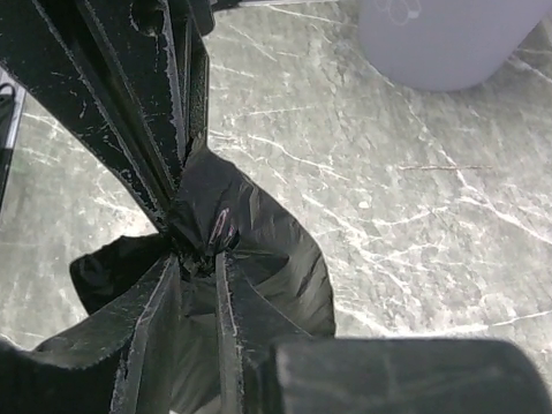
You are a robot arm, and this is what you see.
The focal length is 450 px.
What is the lateral distance, with direction, from the gripper tips to the trash bin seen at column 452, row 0 in inches? Return JSON. Count right as positive.

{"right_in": 9.4}

Still short of the trash bin after the jaws advance 20 inches straight ahead? Return JSON.

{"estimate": false}

how far sideways is the trash bag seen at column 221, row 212 from the tool tip
Report lengths in inches. Return JSON. Positive means right.

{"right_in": 0.3}

How far forward is the trash bag, measured from the fingertips along where the gripper points in inches? Return JSON.

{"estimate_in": 0.5}

